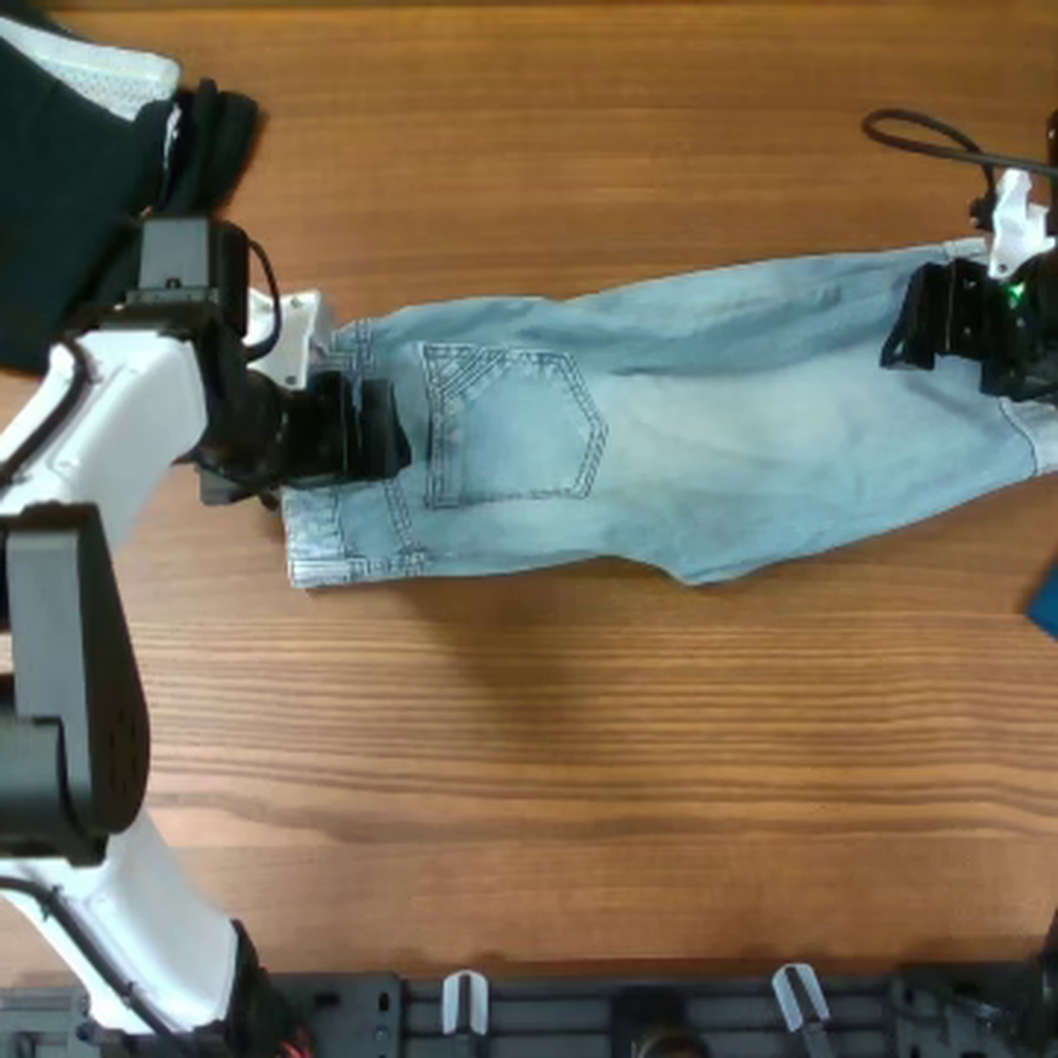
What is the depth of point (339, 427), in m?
0.827
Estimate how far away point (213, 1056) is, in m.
0.687
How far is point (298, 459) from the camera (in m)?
0.829
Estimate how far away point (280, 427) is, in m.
0.800
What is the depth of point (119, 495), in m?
0.566
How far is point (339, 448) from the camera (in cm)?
82.5
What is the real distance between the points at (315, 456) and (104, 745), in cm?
36.3
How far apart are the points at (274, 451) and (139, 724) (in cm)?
30.5
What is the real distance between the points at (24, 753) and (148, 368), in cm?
20.7
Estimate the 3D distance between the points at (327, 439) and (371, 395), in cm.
4.6
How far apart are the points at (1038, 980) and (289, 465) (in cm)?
52.1
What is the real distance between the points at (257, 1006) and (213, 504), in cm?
33.0
